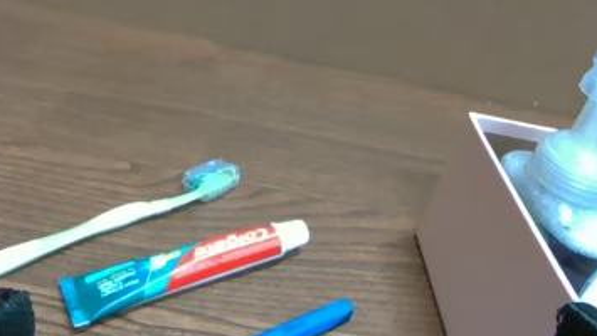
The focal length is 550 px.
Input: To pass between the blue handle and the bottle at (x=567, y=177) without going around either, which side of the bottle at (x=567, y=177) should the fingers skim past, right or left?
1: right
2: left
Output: 2
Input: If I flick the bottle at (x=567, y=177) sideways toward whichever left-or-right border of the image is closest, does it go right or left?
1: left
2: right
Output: 2
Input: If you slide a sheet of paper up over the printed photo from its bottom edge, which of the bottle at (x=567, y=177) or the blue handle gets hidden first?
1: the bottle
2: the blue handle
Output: 2
